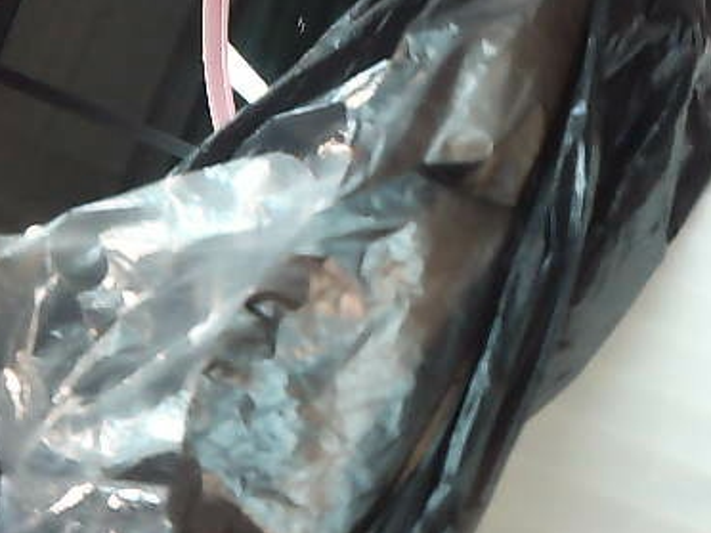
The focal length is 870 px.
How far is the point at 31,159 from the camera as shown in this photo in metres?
3.186

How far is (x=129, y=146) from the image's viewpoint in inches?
125.19

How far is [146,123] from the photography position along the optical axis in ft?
10.649

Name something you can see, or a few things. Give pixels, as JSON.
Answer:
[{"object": "black garbage bag", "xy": [348, 337]}]

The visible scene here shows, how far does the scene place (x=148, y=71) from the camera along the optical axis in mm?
3292

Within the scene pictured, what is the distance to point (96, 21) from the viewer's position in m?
3.284

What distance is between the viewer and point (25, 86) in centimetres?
321.0

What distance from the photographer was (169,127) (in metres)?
3.282

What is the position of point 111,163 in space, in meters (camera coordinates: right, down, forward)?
(-0.872, -0.369, 3.187)

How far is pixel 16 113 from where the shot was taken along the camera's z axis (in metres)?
3.177

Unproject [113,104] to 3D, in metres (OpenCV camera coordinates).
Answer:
(-0.891, -0.599, 3.292)
